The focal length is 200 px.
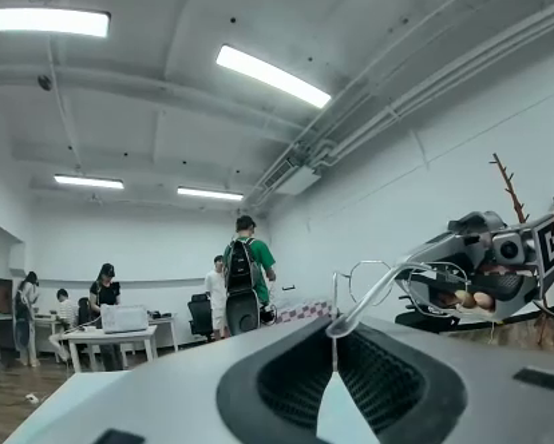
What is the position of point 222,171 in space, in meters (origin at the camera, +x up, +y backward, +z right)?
(1.006, -4.147, -1.118)

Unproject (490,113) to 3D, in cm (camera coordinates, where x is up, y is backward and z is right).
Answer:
(139.7, -141.1, 251.5)

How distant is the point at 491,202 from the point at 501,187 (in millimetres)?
213

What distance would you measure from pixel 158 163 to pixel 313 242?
324.8cm

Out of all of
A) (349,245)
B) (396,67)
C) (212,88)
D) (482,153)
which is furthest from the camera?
(349,245)

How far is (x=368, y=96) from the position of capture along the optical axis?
92.28 inches

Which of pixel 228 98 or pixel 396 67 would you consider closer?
pixel 396 67

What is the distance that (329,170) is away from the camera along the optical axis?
3734 mm

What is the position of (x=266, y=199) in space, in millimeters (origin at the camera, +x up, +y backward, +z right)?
(534, -4979, -250)

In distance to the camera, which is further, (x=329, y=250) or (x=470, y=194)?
(x=329, y=250)

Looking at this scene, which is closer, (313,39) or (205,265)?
(313,39)

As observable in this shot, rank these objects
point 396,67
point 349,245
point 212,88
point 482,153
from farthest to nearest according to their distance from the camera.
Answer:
1. point 349,245
2. point 212,88
3. point 396,67
4. point 482,153

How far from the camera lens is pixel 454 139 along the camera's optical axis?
1.85m

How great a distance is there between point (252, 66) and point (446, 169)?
253.3 centimetres

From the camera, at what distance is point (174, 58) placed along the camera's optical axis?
2024 mm

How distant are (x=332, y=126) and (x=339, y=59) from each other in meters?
1.03

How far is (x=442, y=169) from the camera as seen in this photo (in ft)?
6.59

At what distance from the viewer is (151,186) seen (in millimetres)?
3939

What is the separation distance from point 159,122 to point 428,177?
386.8 cm

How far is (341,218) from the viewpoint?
342.2 cm

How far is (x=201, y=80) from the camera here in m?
2.38

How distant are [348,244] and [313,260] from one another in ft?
3.04

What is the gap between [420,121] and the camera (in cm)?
223.6
